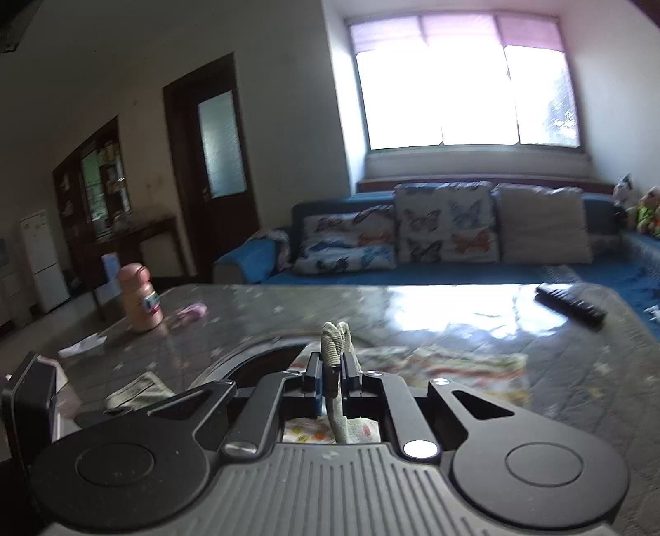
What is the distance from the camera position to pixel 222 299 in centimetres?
72.9

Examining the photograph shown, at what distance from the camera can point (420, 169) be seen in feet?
7.76

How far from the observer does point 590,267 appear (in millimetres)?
1260

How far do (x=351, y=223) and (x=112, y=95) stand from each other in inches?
124.25

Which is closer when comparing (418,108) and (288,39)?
(288,39)

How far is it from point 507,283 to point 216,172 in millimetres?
2595

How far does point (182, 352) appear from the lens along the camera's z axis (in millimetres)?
512

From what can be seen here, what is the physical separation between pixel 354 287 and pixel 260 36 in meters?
2.27

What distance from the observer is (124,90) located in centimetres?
223.3

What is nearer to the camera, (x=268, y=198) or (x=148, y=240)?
(x=268, y=198)

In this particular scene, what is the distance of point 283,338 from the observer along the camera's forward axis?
527 mm

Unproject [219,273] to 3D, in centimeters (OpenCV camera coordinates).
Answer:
(-60.6, -6.8, 160.4)

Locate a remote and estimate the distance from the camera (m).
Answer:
(571, 305), 0.427 m

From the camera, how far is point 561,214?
1.39 m

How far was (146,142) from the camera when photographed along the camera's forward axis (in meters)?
2.39

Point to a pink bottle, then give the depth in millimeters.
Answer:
(140,301), 589 millimeters

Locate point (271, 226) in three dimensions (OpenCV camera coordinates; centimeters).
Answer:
(-45.3, -46.7, 232.1)

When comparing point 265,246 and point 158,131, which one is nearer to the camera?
point 265,246

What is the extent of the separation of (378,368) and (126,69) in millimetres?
3764

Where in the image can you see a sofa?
(330,278)
